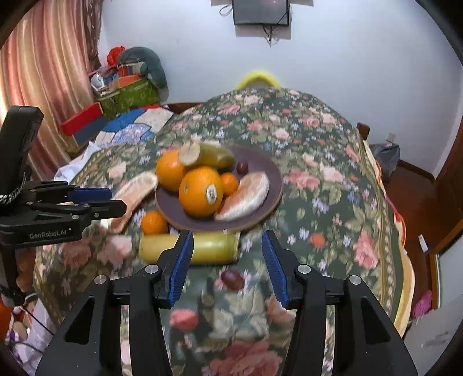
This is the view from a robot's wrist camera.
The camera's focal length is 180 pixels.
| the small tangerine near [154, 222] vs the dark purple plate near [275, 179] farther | dark purple plate |
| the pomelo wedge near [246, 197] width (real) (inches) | 1.5 |
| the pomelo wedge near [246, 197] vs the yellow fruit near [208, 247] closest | yellow fruit |
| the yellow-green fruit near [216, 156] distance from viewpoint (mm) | 246 |
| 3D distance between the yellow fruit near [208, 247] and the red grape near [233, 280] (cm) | 4.2 |
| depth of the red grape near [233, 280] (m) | 0.166 |
